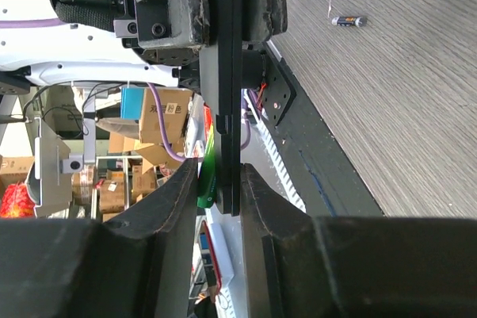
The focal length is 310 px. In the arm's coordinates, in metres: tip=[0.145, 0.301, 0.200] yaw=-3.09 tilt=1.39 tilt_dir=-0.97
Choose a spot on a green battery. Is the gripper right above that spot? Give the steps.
Green battery: pixel (206, 197)
Where the gripper would land: (476, 166)
Gap right in the image ≈ 0.010 m (as if seen from straight overhead; perspective puts the point's pixel left of the landing spot)
Gap up in the image ≈ -0.015 m
Image right, in the arm's axes = (cos(yaw), sin(yaw)) = (cos(-3.09), sin(-3.09)) = (-0.999, -0.052)
Image up, in the arm's axes = (-sin(yaw), cos(yaw)) = (0.052, -0.999)
Move = gap right * image right + gap up * image up = 0.010 * (-0.999, -0.052) + (-0.015) * (0.052, -0.999) = (-0.011, 0.014) m
New position = tip + move = (0.145, 0.301) + (-0.011, 0.014) = (0.134, 0.315) m
Length of the move = sqrt((-0.011)^2 + 0.014^2) = 0.018 m
Lined up (within 0.02 m)? 0.018 < 0.02, so yes
